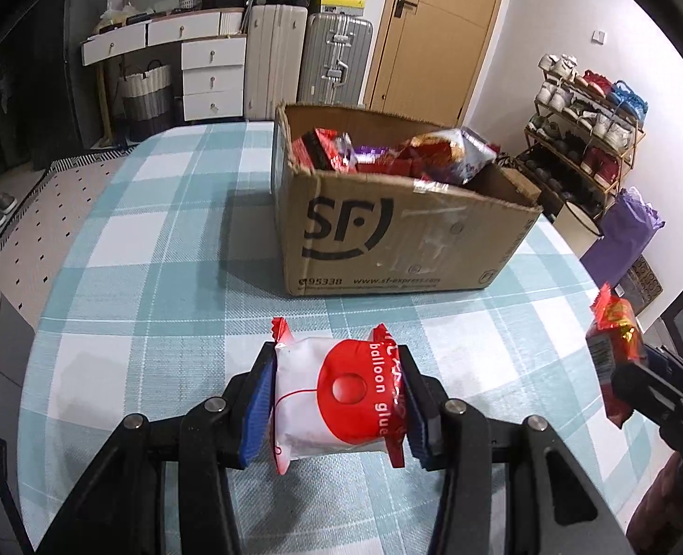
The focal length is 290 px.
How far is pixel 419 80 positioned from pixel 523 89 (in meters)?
0.84

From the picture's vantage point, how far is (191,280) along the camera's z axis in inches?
8.37

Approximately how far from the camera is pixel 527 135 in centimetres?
137.4

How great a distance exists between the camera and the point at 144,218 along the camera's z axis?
249 mm

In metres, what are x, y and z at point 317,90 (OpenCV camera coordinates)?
(-0.129, -1.032, 1.336)

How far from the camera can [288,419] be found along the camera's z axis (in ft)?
0.30

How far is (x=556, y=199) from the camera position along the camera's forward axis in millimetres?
1214

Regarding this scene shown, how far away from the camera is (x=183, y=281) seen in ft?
0.69

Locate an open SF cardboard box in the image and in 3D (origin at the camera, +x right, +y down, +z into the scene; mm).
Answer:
[390,236], at (32, -26, 182)

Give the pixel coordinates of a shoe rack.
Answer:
(585, 125)

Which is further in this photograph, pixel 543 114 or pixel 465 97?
pixel 465 97

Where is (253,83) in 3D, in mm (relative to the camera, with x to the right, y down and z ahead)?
(-472, -1046, 1233)

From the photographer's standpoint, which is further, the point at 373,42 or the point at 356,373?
the point at 373,42

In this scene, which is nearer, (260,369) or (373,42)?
(260,369)

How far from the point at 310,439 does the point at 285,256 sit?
0.415 ft

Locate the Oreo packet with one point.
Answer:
(616, 353)

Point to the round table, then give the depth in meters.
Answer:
(157,246), 0.229 meters

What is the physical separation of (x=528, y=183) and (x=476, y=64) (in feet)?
4.37

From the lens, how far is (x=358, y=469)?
146mm

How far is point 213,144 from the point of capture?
37.3cm

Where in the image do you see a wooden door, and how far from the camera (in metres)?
(432, 45), 1.578 metres

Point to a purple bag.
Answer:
[623,232]

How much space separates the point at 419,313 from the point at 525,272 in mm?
180
